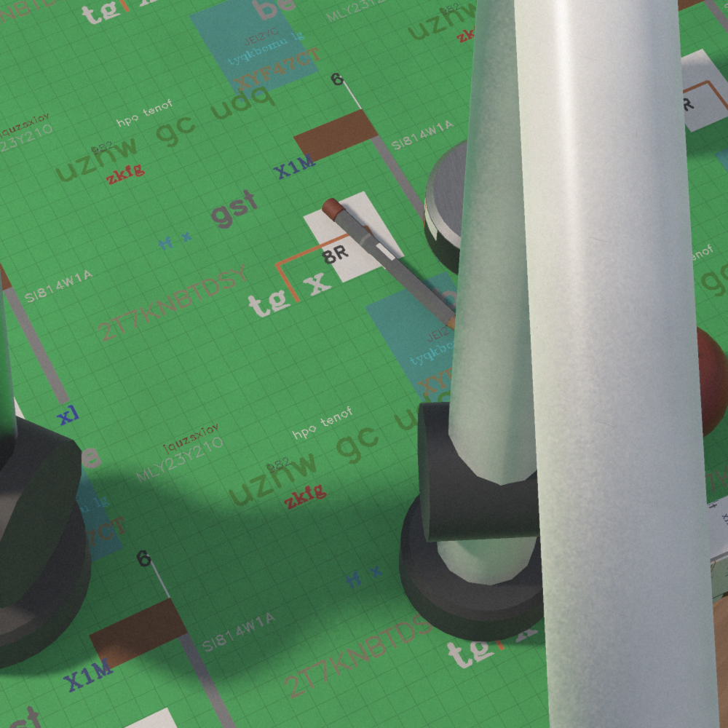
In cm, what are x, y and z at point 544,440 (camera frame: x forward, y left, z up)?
(56.5, -5.2, -2.2)

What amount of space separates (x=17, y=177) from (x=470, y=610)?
1.222 feet

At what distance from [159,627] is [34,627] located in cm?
6.7

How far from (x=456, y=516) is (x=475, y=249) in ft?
0.51

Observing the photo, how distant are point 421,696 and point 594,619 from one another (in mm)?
433

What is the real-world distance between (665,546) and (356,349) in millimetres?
529

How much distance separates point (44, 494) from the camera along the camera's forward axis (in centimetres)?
89.3

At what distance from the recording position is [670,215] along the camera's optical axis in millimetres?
561

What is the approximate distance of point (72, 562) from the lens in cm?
96.2

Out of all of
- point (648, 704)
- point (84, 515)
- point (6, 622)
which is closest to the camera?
point (648, 704)

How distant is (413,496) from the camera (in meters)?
1.02

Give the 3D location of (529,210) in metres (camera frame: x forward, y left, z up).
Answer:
(0.574, -0.048, 0.045)

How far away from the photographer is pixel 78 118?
3.728 feet

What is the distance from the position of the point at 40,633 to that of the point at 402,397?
23.2cm

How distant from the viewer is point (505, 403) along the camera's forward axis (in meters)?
0.83

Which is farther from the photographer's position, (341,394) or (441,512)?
(341,394)

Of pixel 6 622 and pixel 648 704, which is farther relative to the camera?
pixel 6 622

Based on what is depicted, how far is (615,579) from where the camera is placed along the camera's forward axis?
54.5 centimetres

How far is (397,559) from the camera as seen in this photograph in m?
1.00

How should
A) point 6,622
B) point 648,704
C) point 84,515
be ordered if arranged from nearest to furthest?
point 648,704
point 6,622
point 84,515

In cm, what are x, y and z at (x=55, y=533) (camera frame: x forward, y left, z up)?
(93.1, 14.6, -8.1)

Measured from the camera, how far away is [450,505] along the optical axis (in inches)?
34.44
